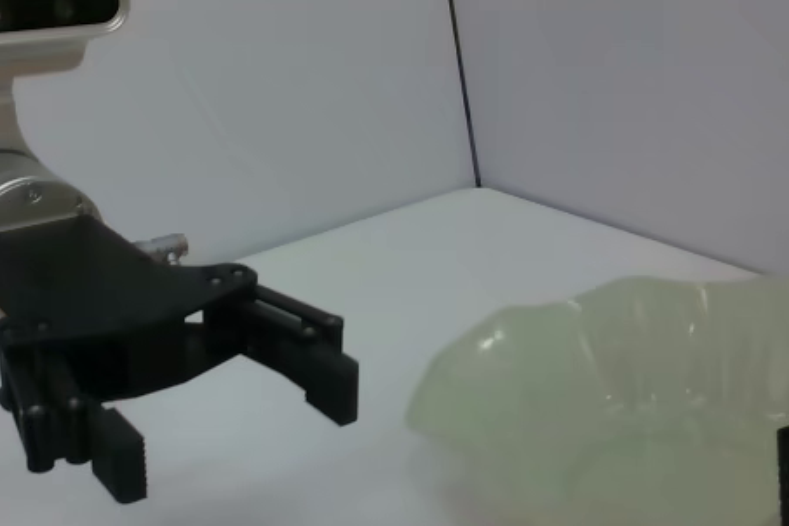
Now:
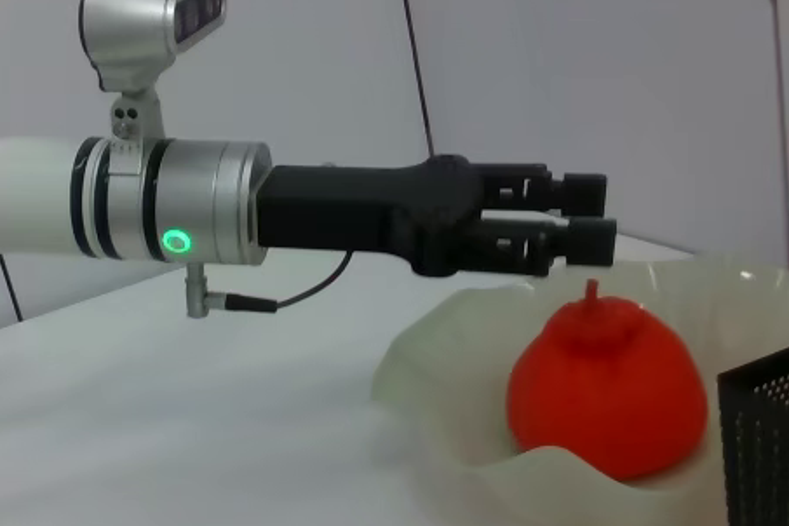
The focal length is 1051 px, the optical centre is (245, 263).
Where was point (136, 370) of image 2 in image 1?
hidden
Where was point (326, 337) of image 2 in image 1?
[362, 345]
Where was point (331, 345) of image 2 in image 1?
[367, 355]
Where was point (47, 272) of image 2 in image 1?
hidden
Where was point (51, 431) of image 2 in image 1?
hidden
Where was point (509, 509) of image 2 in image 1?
out of view
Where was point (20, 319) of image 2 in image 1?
hidden
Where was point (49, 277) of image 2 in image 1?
hidden
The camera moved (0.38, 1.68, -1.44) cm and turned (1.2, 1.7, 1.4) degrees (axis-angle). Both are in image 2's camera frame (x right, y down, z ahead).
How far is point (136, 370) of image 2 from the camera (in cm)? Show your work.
In image 1: hidden, so can't triangulate
Depth ≈ 72.3 cm
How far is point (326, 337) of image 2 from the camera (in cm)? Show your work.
In image 1: (362, 345)
Lens distortion: small
Without the rotation = (362, 345) rotated by (-1.2, -1.7, -1.4) degrees = (333, 364)
Shift in y = 364 - 337 = 27 px
Pixels from centre = 364 - 263 = 101 px
Depth = (focal length × move down - pixels from centre × move ahead) / shift = (1051 × 1.68 - 101 × (-1.44)) / 27 = (1765.68 - (-145.44)) / 27 = 1911.12 / 27 = 70.8 cm
